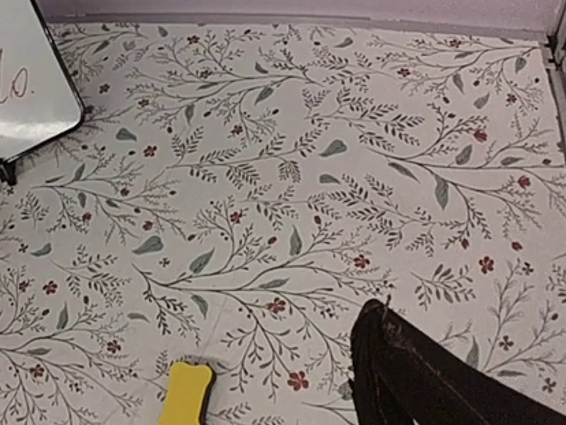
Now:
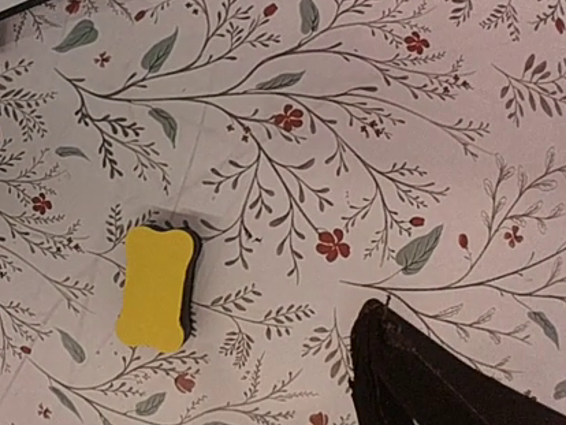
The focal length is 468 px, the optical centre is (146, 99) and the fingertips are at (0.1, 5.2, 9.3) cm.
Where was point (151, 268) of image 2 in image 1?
[183, 388]
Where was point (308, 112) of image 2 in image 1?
[288, 302]
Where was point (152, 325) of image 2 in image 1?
[180, 422]
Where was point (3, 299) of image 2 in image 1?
[75, 406]
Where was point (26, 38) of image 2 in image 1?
[113, 242]
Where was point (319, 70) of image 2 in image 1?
[298, 278]
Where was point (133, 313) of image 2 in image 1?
[168, 417]
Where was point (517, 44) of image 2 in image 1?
[431, 258]
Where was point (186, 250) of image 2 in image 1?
[206, 378]
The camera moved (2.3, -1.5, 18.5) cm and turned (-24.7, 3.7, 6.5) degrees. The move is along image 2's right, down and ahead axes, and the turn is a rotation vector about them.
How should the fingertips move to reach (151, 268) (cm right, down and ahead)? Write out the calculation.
Same point in image 1: (183, 388)
Lens distortion: too large to triangulate
Estimated depth ≈ 24.0 cm
Right of the camera ≈ 0.2 cm
Down from the camera ≈ 9.1 cm
From the fingertips = (right, down, depth) - fingertips = (0.2, 9.1, 24.0) - (0.1, 5.2, 9.3) = (0.1, 3.9, 14.7) cm
Between the fingers? no
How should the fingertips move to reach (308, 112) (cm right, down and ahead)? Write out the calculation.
Same point in image 1: (288, 302)
Lens distortion: too large to triangulate
Estimated depth ≈ 25.4 cm
Right of the camera ≈ 9.1 cm
Down from the camera ≈ 0.8 cm
From the fingertips = (right, down, depth) - fingertips = (9.1, 0.8, 25.4) - (0.1, 5.2, 9.3) = (9.0, -4.4, 16.1) cm
Between the fingers? no
